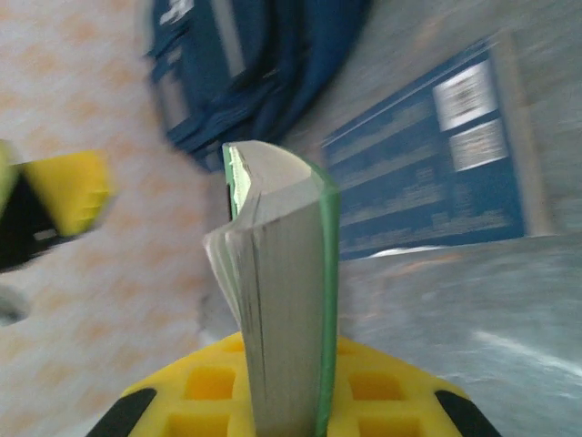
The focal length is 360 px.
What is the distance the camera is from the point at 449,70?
241mm

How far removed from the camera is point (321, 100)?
0.378 meters

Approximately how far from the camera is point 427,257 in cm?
27.3

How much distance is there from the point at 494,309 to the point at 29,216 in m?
0.321

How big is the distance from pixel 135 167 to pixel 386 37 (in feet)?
1.881

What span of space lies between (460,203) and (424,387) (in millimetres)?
196

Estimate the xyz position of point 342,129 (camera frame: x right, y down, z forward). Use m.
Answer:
(0.046, -0.082, 0.340)

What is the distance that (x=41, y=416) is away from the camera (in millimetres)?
646

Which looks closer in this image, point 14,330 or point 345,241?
point 345,241

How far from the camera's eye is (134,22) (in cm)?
69.7

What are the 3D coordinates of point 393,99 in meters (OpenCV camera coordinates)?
(0.079, -0.093, 0.284)

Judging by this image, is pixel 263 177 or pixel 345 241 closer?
pixel 263 177

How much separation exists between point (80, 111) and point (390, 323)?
0.660m

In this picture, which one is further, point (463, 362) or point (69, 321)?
point (69, 321)

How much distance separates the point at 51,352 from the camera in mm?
644

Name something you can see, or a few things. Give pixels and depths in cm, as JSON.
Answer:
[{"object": "book", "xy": [286, 274], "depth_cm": 5.2}]

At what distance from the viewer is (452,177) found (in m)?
0.239

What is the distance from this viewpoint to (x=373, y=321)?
32.7cm
